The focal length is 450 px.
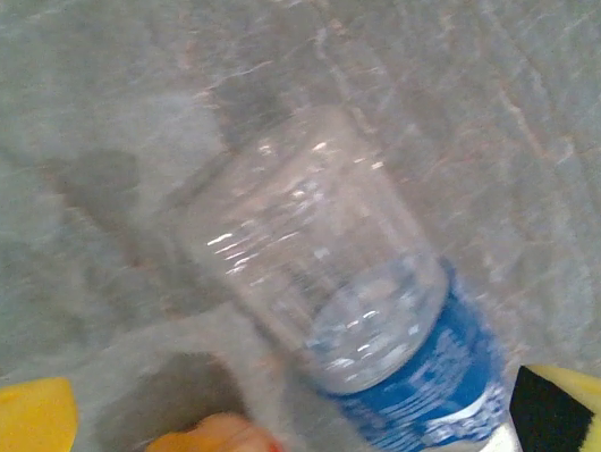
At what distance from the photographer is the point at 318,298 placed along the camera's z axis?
4.99 inches

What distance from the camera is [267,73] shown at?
17.2cm

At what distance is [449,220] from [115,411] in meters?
0.17

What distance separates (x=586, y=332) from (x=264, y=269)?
0.24 metres

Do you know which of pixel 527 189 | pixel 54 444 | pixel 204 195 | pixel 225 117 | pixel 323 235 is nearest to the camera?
pixel 54 444

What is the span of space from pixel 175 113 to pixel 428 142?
0.375 feet

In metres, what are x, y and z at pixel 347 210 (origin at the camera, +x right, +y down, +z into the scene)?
(0.013, -0.004, 0.124)

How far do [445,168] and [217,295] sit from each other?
12.1 cm

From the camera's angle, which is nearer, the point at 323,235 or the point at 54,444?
the point at 54,444

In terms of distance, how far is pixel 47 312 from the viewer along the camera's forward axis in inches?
5.81

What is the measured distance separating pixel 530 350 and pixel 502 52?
0.16 metres

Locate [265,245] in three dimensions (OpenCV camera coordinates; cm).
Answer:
(-0.9, 0.5, 11.8)

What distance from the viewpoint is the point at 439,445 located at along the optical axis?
0.524 feet

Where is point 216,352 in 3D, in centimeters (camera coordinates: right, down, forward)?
(-3.3, 5.0, 17.4)

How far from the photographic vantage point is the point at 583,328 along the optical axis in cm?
26.6

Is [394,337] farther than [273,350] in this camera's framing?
No

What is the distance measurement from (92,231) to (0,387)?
5.9cm

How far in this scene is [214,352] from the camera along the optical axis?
174mm

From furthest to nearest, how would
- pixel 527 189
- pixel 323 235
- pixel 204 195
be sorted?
pixel 527 189
pixel 204 195
pixel 323 235

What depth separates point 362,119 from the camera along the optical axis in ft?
0.63

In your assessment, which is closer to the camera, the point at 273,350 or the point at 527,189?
the point at 273,350

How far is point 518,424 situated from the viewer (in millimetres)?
92

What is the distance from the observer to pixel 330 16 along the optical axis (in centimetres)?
18.1
